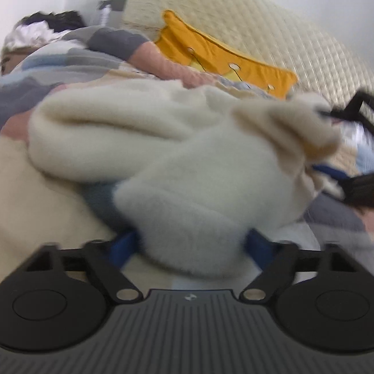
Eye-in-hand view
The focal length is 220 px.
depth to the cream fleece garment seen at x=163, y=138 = 19.3 cm
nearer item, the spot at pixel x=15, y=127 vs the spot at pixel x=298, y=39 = The spot at pixel x=15, y=127
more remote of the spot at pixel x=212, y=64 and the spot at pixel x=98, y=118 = The spot at pixel x=212, y=64
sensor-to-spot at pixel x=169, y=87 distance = 31.8 cm
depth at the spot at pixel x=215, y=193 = 16.0 cm
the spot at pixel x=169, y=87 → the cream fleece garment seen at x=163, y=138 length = 16.8 cm
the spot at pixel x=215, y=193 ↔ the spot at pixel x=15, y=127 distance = 25.8 cm
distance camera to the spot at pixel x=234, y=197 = 16.4 cm
